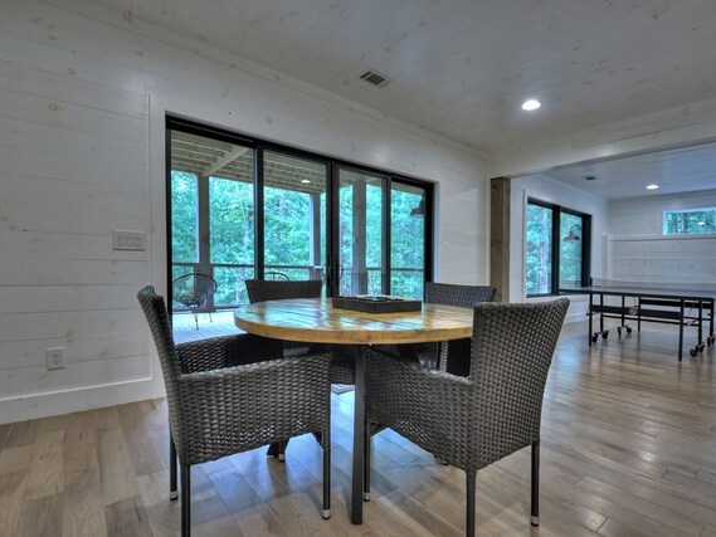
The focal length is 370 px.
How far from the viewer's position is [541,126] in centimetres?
414

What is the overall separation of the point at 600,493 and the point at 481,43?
110 inches

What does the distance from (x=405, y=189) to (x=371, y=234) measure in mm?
797

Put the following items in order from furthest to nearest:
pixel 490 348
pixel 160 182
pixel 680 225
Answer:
1. pixel 680 225
2. pixel 160 182
3. pixel 490 348

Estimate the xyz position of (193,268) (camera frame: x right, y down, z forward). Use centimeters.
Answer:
(-171, 0, 382)

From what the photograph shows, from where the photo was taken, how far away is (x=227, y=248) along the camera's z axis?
11.6 ft

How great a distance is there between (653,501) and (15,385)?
128 inches

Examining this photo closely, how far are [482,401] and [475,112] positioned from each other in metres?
3.50

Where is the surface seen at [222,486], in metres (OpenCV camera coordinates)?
(-0.58, 0.93, 1.57)

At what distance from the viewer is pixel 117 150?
94.7 inches

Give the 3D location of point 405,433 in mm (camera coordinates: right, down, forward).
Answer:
(172, 592, 1319)

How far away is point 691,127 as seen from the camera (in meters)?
3.46

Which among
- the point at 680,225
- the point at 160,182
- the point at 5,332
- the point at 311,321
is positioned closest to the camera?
the point at 311,321

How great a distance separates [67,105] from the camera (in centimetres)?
225

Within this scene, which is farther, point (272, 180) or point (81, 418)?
point (272, 180)

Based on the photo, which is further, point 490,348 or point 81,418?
point 81,418

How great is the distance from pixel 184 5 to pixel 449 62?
1.90m

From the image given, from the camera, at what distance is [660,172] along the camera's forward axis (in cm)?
563

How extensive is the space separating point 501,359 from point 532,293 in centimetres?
546

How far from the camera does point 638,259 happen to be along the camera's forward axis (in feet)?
23.9

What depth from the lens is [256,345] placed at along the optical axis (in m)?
1.75

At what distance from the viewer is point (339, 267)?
3655 mm

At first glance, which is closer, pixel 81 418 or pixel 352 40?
pixel 81 418
